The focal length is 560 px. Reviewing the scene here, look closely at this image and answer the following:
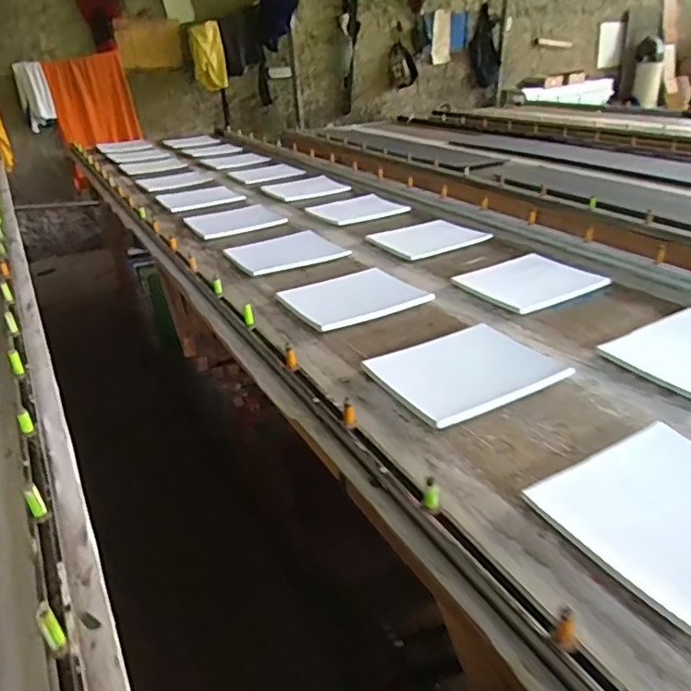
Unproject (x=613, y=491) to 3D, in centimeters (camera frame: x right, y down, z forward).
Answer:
(33.0, 18.0, 68.7)

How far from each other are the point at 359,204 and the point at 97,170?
1.19 meters

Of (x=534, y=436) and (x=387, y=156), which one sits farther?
(x=387, y=156)

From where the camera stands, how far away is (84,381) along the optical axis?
8.210ft

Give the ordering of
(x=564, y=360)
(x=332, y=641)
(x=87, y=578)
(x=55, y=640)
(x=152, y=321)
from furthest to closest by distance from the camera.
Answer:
(x=152, y=321) → (x=332, y=641) → (x=564, y=360) → (x=87, y=578) → (x=55, y=640)

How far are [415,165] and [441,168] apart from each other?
144mm

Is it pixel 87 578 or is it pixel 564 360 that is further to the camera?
pixel 564 360

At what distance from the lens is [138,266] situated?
2585 millimetres

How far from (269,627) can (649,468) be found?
1.12 meters

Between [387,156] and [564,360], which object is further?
[387,156]

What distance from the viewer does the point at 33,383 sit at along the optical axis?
949mm

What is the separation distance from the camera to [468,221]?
166.5 cm

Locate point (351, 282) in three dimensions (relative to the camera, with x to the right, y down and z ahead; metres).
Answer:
(0.014, -0.146, 1.291)

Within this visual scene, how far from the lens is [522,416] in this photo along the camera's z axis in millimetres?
838

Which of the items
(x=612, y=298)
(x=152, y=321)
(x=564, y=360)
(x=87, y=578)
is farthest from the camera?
(x=152, y=321)

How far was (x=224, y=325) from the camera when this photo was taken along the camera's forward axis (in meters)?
1.11

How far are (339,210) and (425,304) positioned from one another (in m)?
0.75

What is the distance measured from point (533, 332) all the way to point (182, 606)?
1.30m

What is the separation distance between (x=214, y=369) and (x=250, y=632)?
2.446ft

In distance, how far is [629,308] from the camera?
3.834 ft

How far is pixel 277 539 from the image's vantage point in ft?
5.29

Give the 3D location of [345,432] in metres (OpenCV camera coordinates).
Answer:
(-0.001, 0.120, 0.773)

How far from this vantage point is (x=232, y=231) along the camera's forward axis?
1649mm
